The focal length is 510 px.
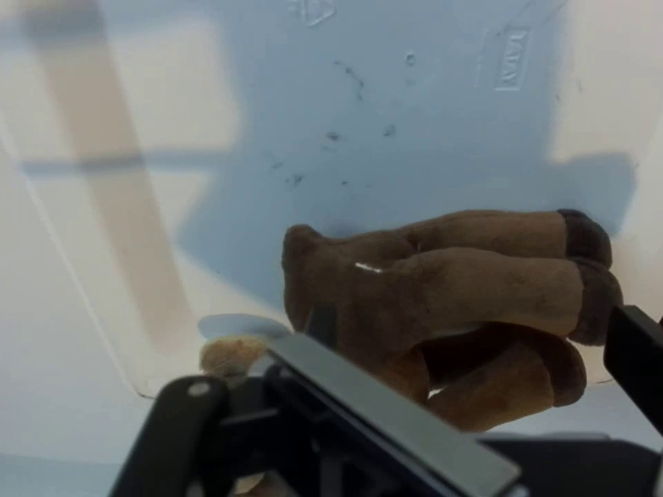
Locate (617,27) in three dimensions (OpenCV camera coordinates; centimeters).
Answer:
(9.4, -7.3, 15.9)

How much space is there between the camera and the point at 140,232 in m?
0.209

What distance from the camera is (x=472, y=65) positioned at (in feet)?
0.547

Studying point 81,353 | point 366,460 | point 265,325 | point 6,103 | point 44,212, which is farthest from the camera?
point 81,353

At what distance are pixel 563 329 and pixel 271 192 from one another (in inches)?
4.69

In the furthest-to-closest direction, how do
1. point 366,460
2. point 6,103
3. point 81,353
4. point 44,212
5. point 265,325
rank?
point 81,353 > point 265,325 > point 44,212 > point 6,103 > point 366,460

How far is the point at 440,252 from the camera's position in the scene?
0.174 m

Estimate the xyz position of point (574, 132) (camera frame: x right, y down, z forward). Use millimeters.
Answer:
(91, -44, 183)

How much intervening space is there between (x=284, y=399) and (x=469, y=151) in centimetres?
12.3

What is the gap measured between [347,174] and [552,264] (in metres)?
0.082

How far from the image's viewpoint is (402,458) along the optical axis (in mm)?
78

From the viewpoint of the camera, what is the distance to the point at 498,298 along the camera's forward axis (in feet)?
0.548

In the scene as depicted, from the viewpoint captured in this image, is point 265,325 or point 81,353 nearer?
point 265,325

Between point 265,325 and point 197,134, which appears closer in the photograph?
point 197,134

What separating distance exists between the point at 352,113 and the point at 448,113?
0.112 feet

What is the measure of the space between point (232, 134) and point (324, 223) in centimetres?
5.0

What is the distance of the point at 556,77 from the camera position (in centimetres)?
17.0

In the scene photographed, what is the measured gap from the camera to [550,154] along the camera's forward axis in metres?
0.189

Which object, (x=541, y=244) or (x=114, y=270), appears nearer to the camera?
(x=541, y=244)

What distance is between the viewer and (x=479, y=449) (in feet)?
0.252

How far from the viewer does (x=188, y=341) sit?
0.249 m

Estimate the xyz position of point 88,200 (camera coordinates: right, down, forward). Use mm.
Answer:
(-89, -18, 196)

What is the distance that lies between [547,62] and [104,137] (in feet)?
0.502
